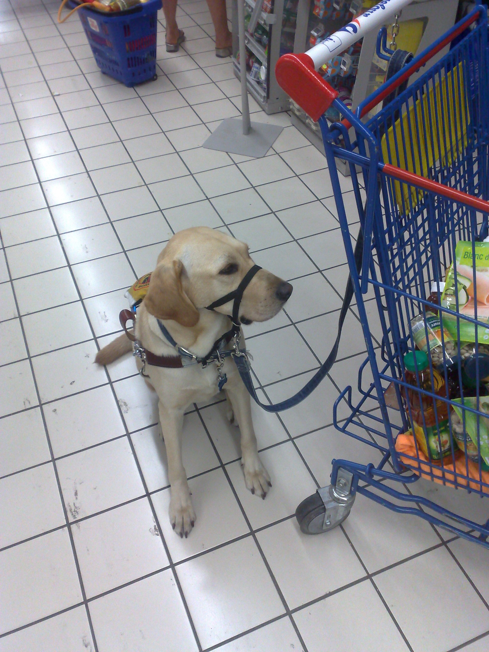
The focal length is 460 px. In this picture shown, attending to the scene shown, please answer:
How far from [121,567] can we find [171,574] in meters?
0.16

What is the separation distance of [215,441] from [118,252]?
114 cm

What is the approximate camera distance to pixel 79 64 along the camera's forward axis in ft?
12.1

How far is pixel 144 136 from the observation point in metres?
2.97

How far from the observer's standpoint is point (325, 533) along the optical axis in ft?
4.67

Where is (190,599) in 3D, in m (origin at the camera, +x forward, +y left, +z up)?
(1.32, 0.16, -0.79)

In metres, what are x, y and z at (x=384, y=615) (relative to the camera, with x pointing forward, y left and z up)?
(1.27, -0.39, -0.80)

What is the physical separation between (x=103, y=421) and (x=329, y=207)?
1.59 metres

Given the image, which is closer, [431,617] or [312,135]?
[431,617]

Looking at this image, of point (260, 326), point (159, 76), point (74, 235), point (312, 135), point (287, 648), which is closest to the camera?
point (287, 648)

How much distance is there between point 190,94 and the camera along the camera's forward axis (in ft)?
10.8

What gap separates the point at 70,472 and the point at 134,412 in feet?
0.98

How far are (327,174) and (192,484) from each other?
1931mm

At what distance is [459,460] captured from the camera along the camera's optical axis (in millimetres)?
1039

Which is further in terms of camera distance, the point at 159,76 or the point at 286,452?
the point at 159,76

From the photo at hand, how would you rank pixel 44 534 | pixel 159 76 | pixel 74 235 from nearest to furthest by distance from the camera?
pixel 44 534, pixel 74 235, pixel 159 76

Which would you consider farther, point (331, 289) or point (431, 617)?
point (331, 289)

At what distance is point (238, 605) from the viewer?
1.30 meters

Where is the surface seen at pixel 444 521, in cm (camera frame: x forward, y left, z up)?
(140, -61, -60)

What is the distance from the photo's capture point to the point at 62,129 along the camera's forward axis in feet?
10.1

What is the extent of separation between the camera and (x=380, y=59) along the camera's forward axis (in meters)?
2.34

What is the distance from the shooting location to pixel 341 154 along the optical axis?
0.77m

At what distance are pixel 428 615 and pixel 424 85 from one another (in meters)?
1.36
